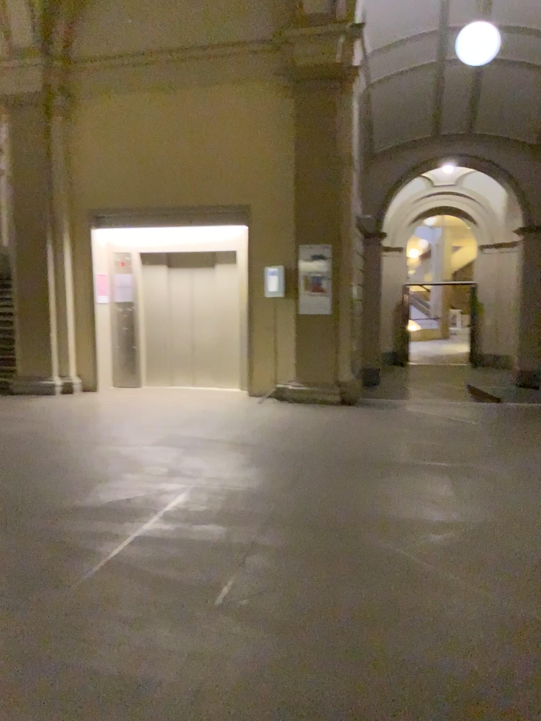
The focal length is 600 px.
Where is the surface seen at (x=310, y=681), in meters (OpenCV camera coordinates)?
(0.15, 1.19, 2.17)

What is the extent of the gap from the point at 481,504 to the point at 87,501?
263cm

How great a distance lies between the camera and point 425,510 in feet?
12.7

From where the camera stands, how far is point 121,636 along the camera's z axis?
2439 mm

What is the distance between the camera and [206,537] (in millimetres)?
3434

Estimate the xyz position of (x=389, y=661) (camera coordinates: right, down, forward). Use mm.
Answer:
(453, 1173, 2279)

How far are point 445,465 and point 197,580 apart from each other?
2649 millimetres

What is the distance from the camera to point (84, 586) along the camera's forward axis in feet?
9.39

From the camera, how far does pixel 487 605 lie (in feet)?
8.82

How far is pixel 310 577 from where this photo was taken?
295cm

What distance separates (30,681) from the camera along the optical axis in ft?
7.13

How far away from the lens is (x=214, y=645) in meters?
2.38

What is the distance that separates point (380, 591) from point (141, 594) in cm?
111

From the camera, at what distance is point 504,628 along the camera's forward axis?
2500 mm

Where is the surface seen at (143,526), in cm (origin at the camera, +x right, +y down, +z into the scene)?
(-75, 104, 360)
